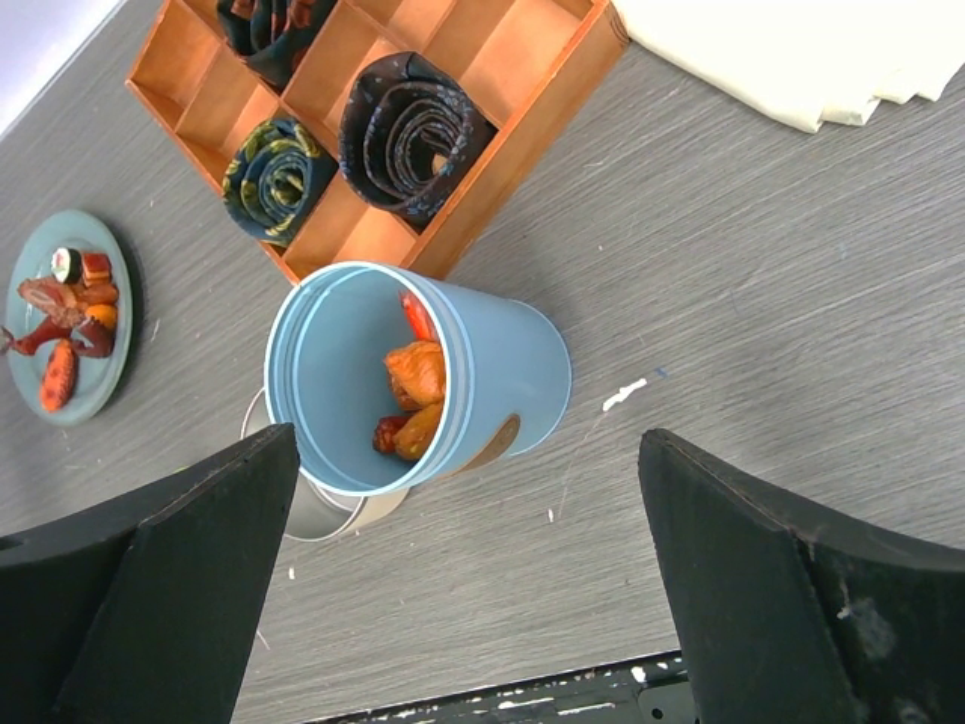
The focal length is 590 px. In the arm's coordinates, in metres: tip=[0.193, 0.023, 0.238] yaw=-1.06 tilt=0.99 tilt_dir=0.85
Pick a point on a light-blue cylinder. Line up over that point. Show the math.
Light-blue cylinder: pixel (340, 320)
Where the gripper would land: (647, 411)
Error right in the picture ~ -0.130 m
Error up in the picture ~ 0.048 m
Picture right, in the arm's axes = (cos(yaw), sin(yaw)) = (cos(-1.06), sin(-1.06)) = (0.489, -0.872)
Picture up, in the arm's axes = (-sin(yaw), cos(yaw)) = (0.872, 0.489)
Move = error right * picture right + error up * picture up = -0.130 * (0.489, -0.872) + 0.048 * (0.872, 0.489) = (-0.022, 0.137) m
Target = tip + move = (0.193, 0.023) + (-0.022, 0.137) = (0.171, 0.160) m
Length of the move = sqrt((-0.022)**2 + 0.137**2) = 0.139 m
Lined up already (within 0.02 m)? 0.139 >= 0.02, so no
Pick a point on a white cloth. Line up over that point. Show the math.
White cloth: pixel (808, 64)
Where the gripper would land: (647, 411)
Error right in the picture ~ 0.088 m
Error up in the picture ~ 0.180 m
Picture right, in the arm's axes = (cos(yaw), sin(yaw)) = (cos(-1.06), sin(-1.06)) = (0.489, -0.872)
Picture up, in the arm's axes = (-sin(yaw), cos(yaw)) = (0.872, 0.489)
Move = error right * picture right + error up * picture up = 0.088 * (0.489, -0.872) + 0.180 * (0.872, 0.489) = (0.200, 0.011) m
Target = tip + move = (0.193, 0.023) + (0.200, 0.011) = (0.393, 0.034) m
Length of the move = sqrt(0.200**2 + 0.011**2) = 0.200 m
Lined up already (within 0.02 m)? 0.200 >= 0.02, so no
